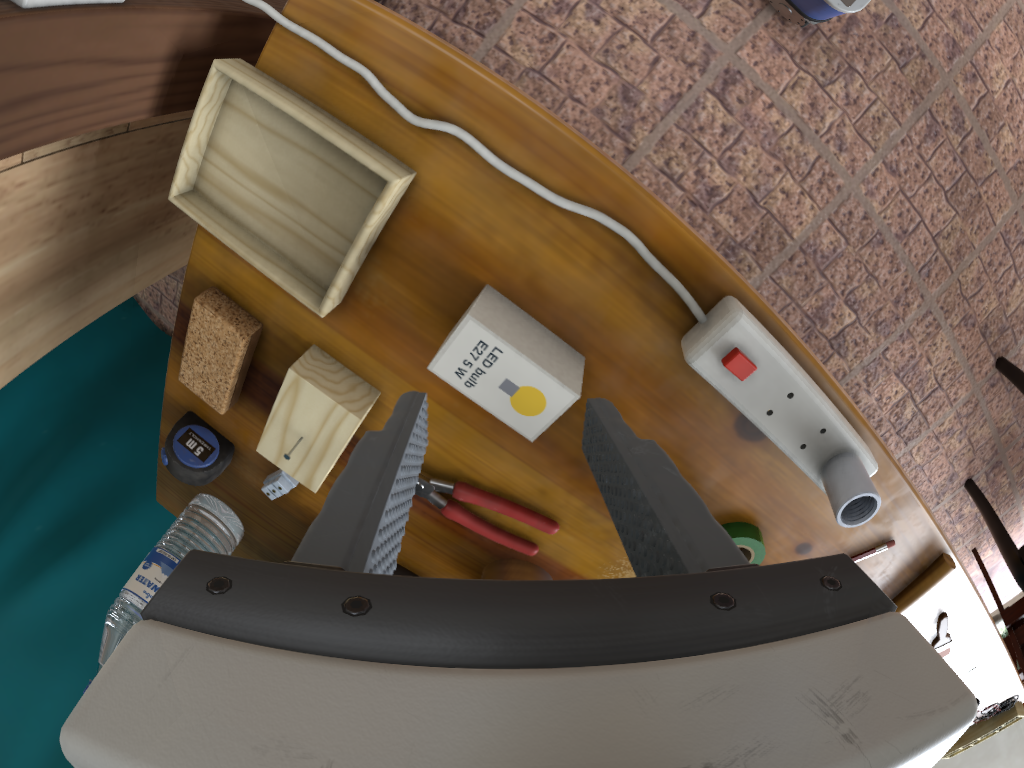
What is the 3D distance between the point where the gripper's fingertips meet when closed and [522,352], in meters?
0.091

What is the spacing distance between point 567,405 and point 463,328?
0.081 m

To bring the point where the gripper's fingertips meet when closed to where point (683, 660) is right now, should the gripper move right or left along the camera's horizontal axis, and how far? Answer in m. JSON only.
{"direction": "right", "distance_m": 0.026}

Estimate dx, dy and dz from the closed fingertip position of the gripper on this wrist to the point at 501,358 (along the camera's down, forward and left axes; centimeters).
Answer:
(-3.1, 8.7, 0.4)

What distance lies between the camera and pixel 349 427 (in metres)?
0.366

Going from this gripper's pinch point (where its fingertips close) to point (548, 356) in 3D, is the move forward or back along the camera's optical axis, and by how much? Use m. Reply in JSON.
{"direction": "forward", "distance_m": 0.101}

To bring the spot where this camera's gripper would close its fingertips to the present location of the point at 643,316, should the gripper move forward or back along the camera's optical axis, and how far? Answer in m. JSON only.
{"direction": "forward", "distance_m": 0.108}

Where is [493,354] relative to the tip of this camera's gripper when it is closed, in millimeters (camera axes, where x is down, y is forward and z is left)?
(-34, 86, 9)

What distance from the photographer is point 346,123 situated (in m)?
0.277

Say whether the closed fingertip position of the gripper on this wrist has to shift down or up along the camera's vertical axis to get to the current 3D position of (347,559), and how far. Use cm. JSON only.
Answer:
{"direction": "down", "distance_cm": 2.0}

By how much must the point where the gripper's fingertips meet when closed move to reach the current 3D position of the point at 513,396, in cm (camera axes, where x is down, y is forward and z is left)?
(-0.8, 10.0, -0.3)

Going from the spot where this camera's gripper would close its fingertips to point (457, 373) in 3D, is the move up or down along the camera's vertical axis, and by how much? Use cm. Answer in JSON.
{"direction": "up", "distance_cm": 2.3}

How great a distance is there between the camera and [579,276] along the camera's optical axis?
309 mm

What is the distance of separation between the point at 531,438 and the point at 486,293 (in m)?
0.101

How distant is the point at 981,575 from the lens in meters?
1.382

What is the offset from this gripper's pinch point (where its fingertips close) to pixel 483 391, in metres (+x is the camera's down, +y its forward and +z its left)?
(-0.011, 0.103, 0.016)

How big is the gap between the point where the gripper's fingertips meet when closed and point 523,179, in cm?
15.5

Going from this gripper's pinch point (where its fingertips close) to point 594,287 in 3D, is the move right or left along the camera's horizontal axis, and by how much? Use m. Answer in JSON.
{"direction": "right", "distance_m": 0.057}

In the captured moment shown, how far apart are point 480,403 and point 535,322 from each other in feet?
0.220

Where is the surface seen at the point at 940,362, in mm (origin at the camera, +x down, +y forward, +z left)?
(-60, 989, -1200)
